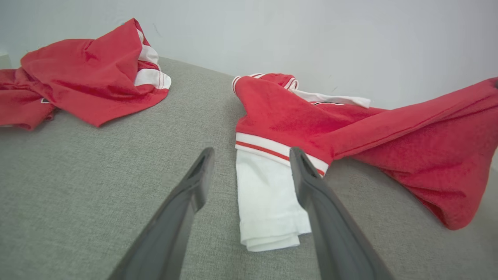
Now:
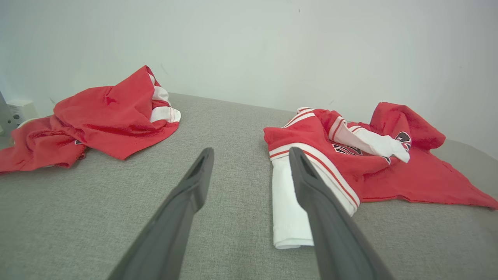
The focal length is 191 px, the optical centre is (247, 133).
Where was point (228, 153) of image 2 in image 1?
[223, 130]
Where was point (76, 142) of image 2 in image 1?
[43, 100]
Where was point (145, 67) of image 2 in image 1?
[133, 20]
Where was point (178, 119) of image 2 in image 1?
[168, 86]
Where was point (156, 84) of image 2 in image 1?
[145, 42]
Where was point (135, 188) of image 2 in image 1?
[109, 162]
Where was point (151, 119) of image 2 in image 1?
[136, 83]
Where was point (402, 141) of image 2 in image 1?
hidden
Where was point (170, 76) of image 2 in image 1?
[164, 39]
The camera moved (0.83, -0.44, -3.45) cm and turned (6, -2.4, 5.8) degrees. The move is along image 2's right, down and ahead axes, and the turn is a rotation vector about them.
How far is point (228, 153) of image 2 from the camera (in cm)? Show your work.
Match in image 1: (223, 130)
Lens distortion: small
With the camera's turn undone = (223, 130) rotated by (-6, 2.4, -5.8) degrees = (232, 152)
Disparity in x = 232 - 228 = 4 px, too small to triangulate
Depth ≈ 27.2 cm
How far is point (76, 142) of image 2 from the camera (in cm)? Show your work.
Match in image 1: (43, 100)
Lens distortion: too large to triangulate
Depth ≈ 24.1 cm
